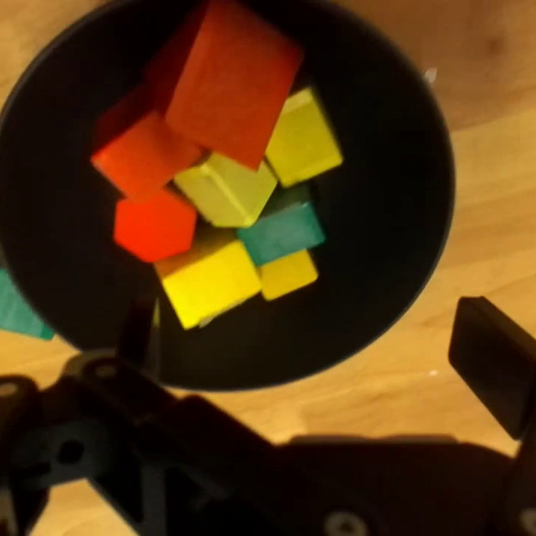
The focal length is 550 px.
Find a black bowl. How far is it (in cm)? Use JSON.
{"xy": [275, 341], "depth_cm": 26.3}
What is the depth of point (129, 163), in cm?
21.4
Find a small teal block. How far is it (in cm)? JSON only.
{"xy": [285, 233], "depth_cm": 24.3}
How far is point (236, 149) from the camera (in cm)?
19.3
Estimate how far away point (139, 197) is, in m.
0.224
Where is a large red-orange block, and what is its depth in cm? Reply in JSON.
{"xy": [222, 71], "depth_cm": 18.1}
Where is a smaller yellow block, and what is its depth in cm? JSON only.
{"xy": [288, 274], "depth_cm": 25.9}
